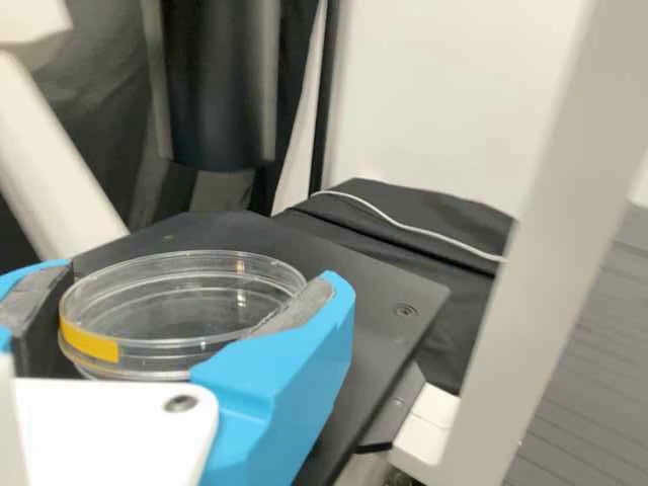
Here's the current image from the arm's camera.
If I'm looking through this camera, how far away is the spot at (603, 62)?
roughly 10.0 centimeters
If I'm looking through this camera, how far away is the spot at (612, 176)?
roughly 10.7 centimeters
If I'm looking through this camera, how far away is the spot at (564, 177)?
roughly 11.3 centimeters
